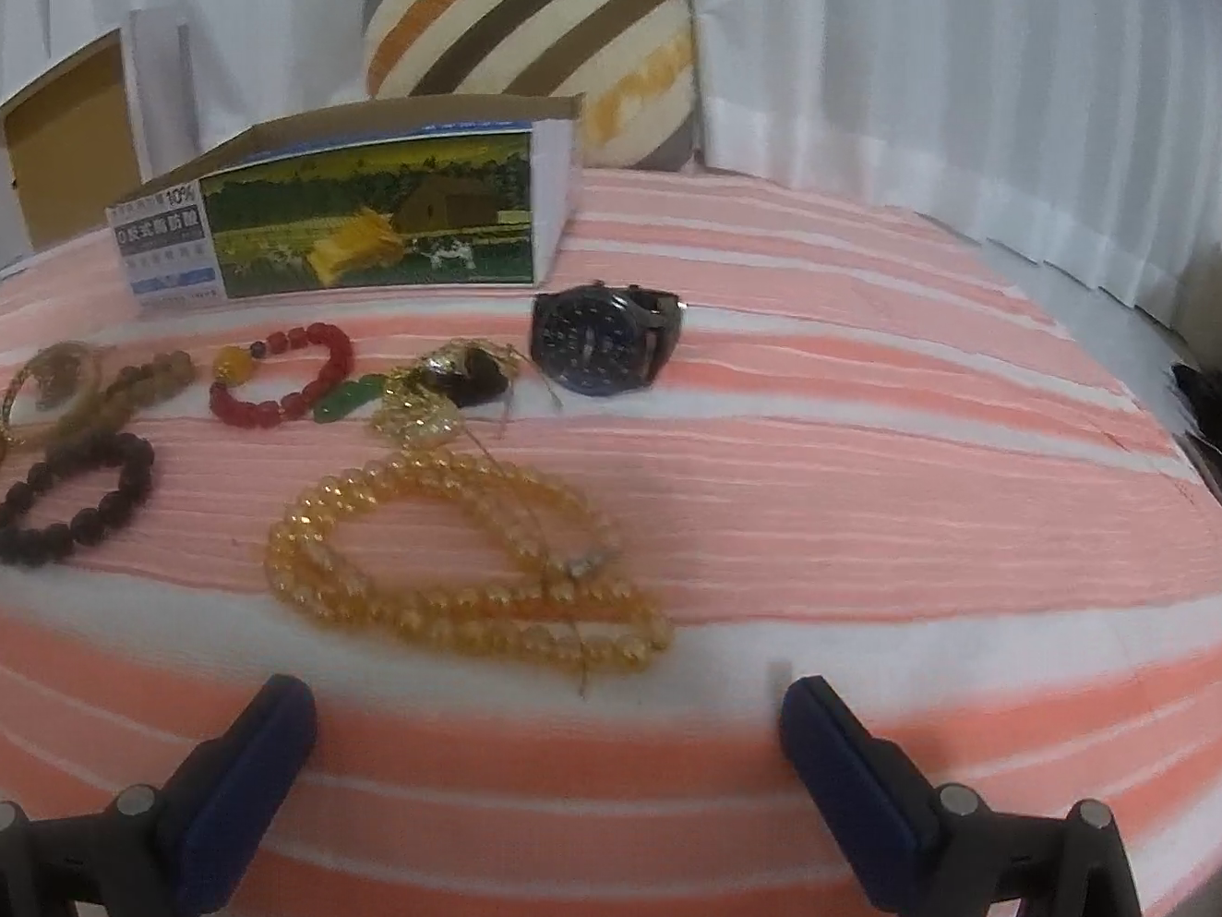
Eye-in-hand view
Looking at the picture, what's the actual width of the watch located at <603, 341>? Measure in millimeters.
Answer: approx. 50 mm
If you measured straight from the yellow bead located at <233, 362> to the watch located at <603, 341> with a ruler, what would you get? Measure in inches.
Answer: approx. 6.0 in
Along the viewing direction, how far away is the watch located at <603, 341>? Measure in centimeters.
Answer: approx. 18.5 cm
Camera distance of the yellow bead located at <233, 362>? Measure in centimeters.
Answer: approx. 20.7 cm
